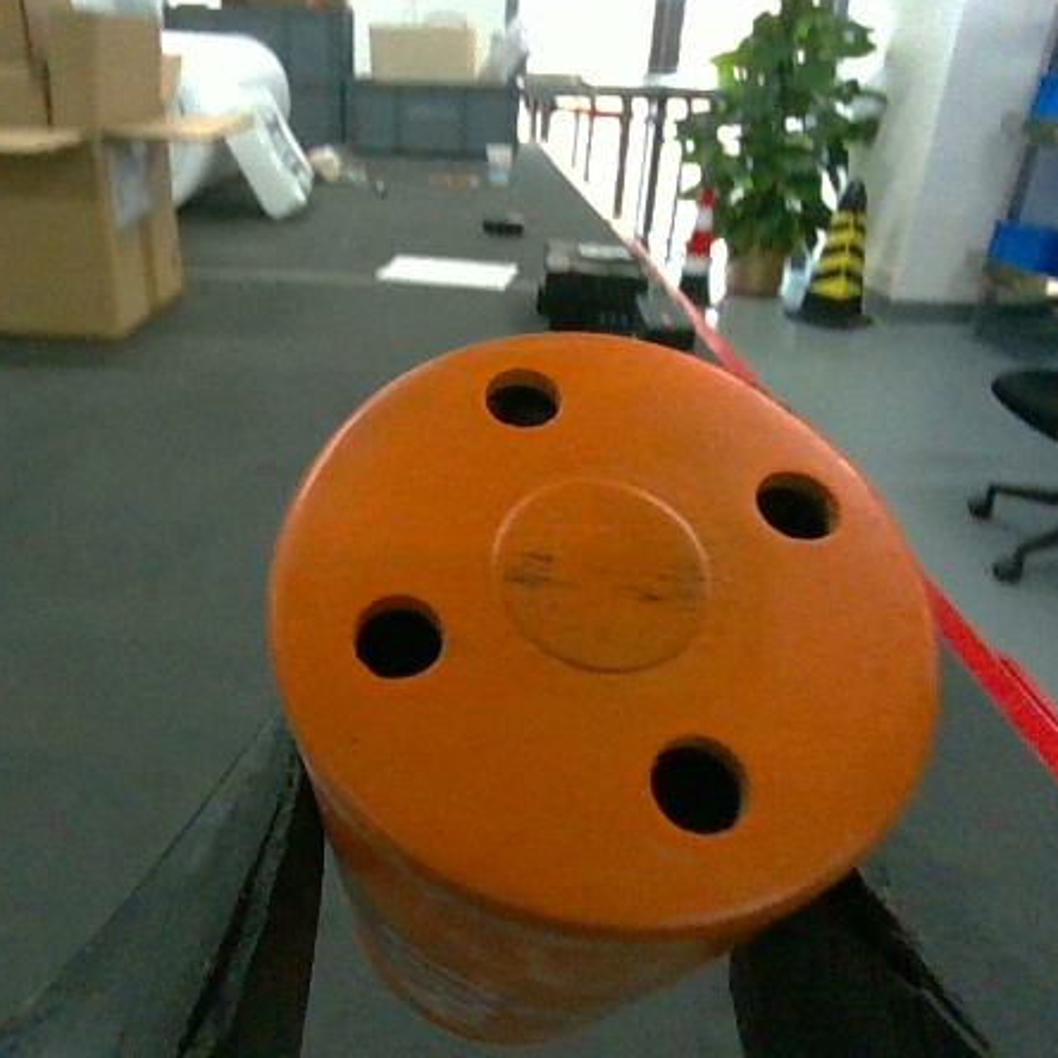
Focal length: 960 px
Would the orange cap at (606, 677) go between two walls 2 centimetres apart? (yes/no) no
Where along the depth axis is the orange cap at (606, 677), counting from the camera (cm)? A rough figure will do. I'd estimate 6 centimetres.
